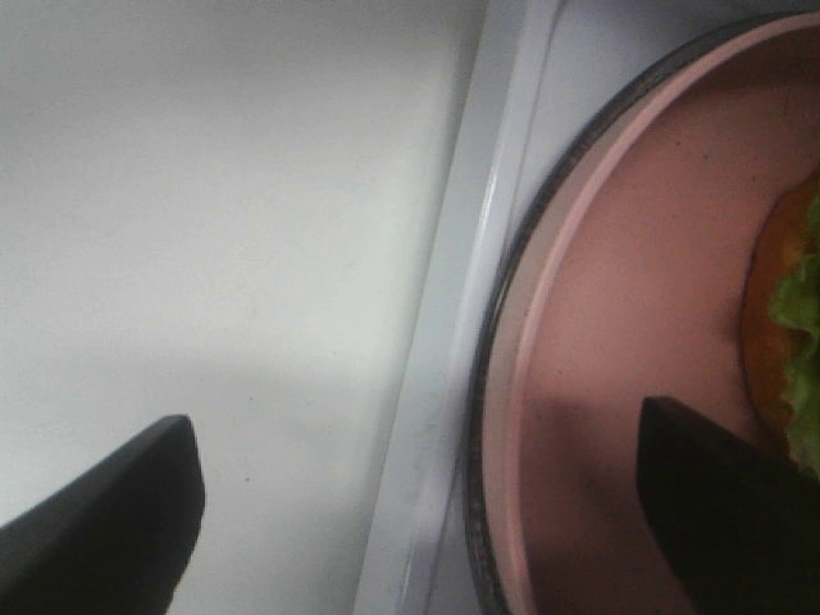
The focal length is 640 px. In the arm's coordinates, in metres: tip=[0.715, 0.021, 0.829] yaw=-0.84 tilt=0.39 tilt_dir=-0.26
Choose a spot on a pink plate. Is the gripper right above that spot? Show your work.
Pink plate: pixel (619, 304)
Going straight down, the gripper lands at: (317, 346)
Error right in the image ≈ 0.068 m
Error up in the image ≈ 0.019 m
Image right, in the arm's axes = (cos(yaw), sin(yaw)) = (cos(-0.84), sin(-0.84)) = (0.667, -0.745)
Image up, in the arm's axes = (-sin(yaw), cos(yaw)) = (0.745, 0.667)
Move = error right × image right + error up × image up = 0.068 × (0.667, -0.745) + 0.019 × (0.745, 0.667) = (0.060, -0.038) m
New position = tip + move = (0.715, 0.021) + (0.060, -0.038) = (0.775, -0.017) m
Distance to move = √(0.060² + (-0.038)²) = 0.071 m
Lined up (within 0.02 m)? 0.071 ≥ 0.02, so no
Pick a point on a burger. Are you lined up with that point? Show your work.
Burger: pixel (782, 301)
Going straight down, the gripper lands at: (317, 346)
Error right in the image ≈ 0.091 m
Error up in the image ≈ 0.023 m
Image right, in the arm's axes = (cos(yaw), sin(yaw)) = (cos(-0.84), sin(-0.84)) = (0.667, -0.745)
Image up, in the arm's axes = (-sin(yaw), cos(yaw)) = (0.745, 0.667)
Move = error right × image right + error up × image up = 0.091 × (0.667, -0.745) + 0.023 × (0.745, 0.667) = (0.078, -0.052) m
New position = tip + move = (0.715, 0.021) + (0.078, -0.052) = (0.793, -0.031) m
Distance to move = √(0.078² + (-0.052)²) = 0.094 m
Lined up (within 0.02 m)? 0.094 ≥ 0.02, so no
